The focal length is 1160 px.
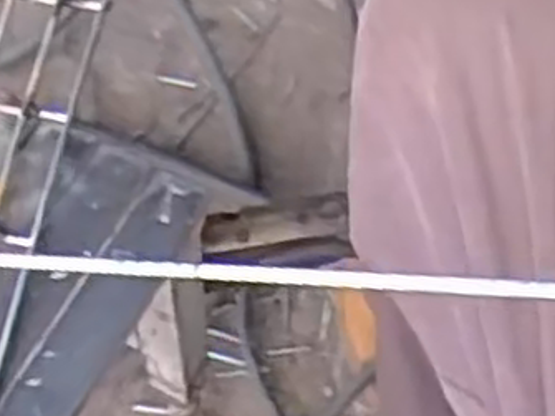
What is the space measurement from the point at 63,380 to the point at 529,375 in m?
0.162

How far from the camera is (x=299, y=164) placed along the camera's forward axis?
901 millimetres

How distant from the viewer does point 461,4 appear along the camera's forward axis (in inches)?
14.75

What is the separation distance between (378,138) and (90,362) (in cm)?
12.9

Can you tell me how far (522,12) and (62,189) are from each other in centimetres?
18.2

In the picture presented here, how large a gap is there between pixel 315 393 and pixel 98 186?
0.409m

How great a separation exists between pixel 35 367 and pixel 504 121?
0.183 meters

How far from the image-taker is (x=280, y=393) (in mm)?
817

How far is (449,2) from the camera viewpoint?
37.7 cm

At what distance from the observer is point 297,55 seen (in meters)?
0.914

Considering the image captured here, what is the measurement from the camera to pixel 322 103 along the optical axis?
2.995ft

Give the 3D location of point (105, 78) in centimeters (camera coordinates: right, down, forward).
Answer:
(-14.0, -10.4, 94.4)

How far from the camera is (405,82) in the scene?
390mm

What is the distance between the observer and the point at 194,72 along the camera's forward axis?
922 millimetres

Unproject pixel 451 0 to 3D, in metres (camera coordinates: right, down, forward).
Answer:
(0.055, -0.066, 0.377)

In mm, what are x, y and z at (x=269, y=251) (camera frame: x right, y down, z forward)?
(-4, 22, 595)

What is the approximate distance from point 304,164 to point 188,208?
466mm

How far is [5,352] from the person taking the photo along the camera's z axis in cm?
41.1
